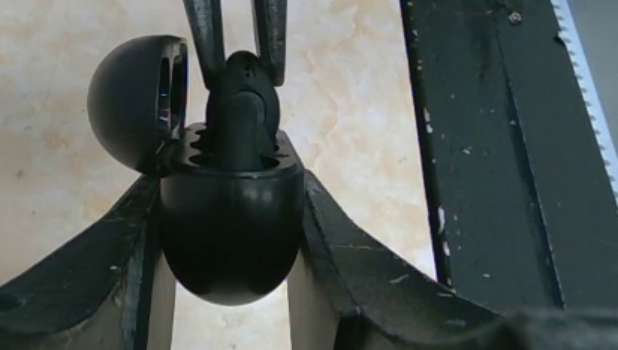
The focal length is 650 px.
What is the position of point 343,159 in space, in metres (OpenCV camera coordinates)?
(0.018, -0.010, 0.377)

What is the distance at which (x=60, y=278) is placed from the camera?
81 millimetres

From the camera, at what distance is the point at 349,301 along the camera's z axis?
78 millimetres

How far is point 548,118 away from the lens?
1.415 feet

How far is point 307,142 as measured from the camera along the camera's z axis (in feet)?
1.229

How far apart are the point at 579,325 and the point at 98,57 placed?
0.354 m

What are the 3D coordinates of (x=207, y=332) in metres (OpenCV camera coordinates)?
(-0.049, 0.073, 0.309)

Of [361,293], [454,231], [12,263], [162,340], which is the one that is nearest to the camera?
[361,293]

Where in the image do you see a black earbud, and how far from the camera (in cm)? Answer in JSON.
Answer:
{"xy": [244, 94], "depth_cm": 12.1}

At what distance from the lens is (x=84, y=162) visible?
0.327m

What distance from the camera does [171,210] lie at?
0.102 meters

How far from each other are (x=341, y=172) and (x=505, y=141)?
112 mm

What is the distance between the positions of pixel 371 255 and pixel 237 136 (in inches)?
1.13

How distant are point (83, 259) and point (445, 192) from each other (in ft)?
1.037

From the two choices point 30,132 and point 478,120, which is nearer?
point 30,132

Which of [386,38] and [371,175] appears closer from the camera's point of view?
[371,175]

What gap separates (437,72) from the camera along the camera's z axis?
0.426 meters

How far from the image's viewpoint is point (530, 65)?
450 millimetres

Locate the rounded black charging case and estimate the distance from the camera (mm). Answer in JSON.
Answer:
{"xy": [228, 244], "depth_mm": 99}
